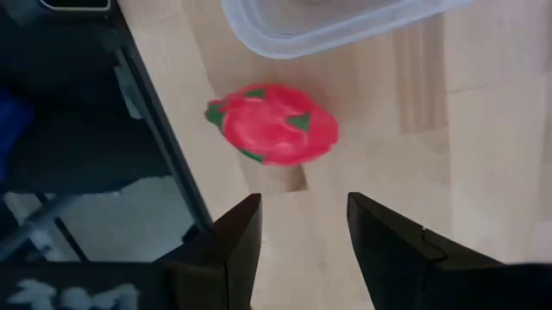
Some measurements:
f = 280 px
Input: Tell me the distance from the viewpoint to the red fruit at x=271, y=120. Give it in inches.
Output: It's roughly 5.7 inches from the lens.
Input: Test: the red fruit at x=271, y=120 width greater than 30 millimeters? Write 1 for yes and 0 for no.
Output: 1
